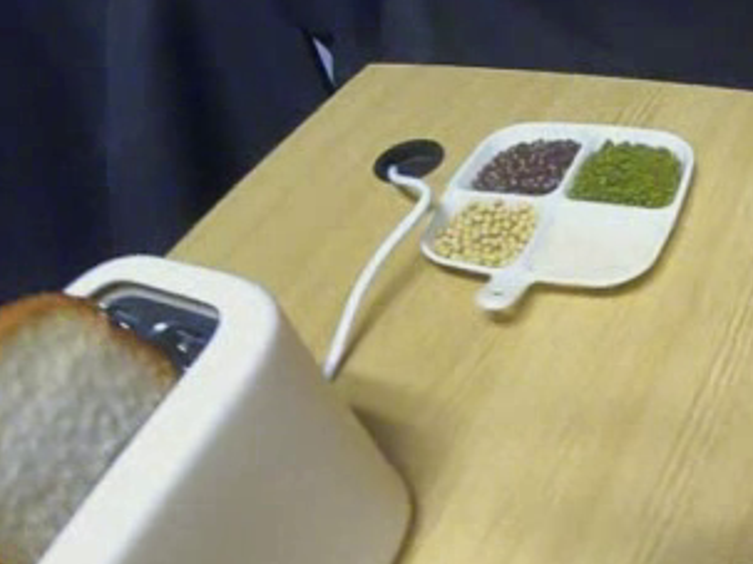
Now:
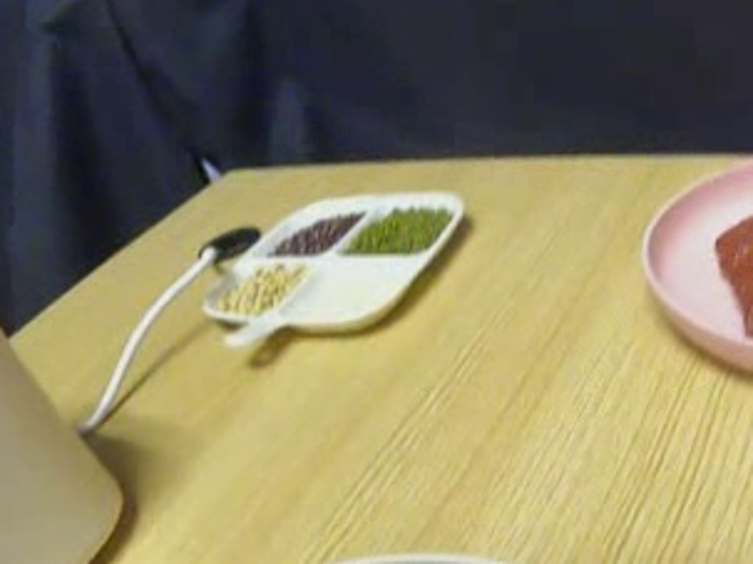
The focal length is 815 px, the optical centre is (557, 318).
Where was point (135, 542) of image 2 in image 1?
[428, 531]
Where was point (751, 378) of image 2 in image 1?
out of view
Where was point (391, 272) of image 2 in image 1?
[638, 226]
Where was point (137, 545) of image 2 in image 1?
[431, 534]
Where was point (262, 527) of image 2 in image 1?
[576, 516]
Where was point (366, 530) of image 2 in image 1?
[691, 520]
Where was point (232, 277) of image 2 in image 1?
[443, 212]
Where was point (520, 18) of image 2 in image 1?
out of view
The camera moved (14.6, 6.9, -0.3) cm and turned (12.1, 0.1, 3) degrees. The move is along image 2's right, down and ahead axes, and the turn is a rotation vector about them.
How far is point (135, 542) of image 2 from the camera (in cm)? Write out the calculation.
Match in image 1: (428, 531)
Lens distortion: too large to triangulate
Depth: about 33.4 cm
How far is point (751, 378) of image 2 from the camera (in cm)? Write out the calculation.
Match in image 1: out of view, so can't triangulate
Depth: about 35.9 cm
